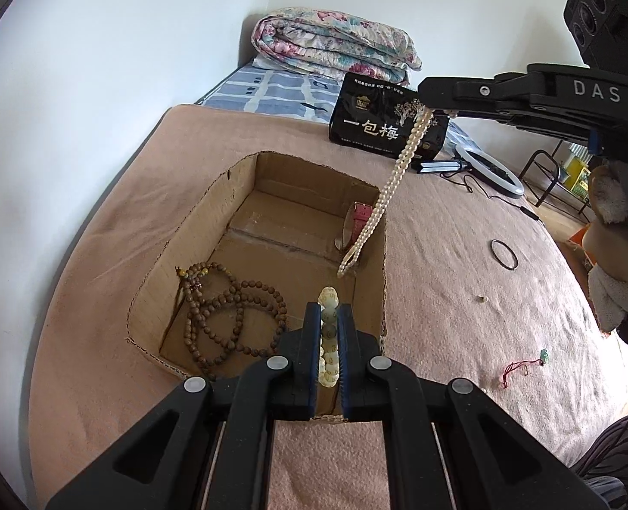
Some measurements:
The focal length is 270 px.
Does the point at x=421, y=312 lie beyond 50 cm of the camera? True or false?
False.
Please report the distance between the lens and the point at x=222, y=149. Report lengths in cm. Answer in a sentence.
Seen from the camera, the point at x=222, y=149 lies at a depth of 40.3 cm.
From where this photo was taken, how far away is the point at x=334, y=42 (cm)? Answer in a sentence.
The point at x=334, y=42 has a depth from the camera of 83.5 cm.
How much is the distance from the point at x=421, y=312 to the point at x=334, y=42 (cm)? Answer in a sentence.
A string stretched from the point at x=421, y=312 to the point at x=334, y=42 would measure 109.4 cm.
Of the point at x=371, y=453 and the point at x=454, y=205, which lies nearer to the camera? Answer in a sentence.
Weighing the point at x=371, y=453 against the point at x=454, y=205 for camera distance, the nearer is the point at x=371, y=453.
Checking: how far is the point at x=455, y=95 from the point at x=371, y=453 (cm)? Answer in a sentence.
Measured in 3D, the distance from the point at x=455, y=95 to the point at x=371, y=453 is 26.2 cm.
